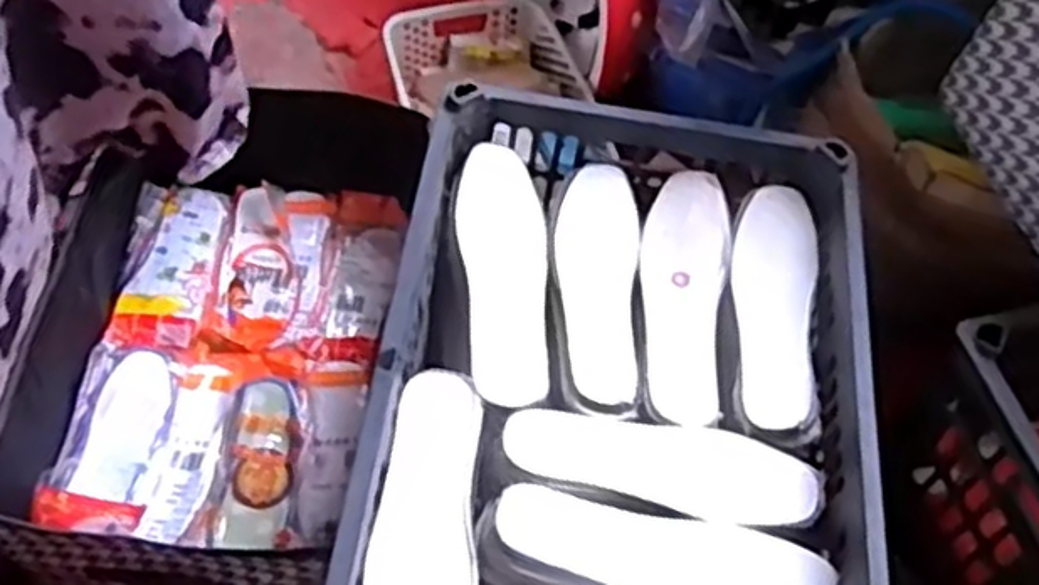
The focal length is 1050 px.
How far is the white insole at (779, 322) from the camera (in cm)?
83.4
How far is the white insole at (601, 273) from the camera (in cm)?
84.3
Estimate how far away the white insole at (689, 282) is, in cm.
84.0
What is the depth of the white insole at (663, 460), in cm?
74.9
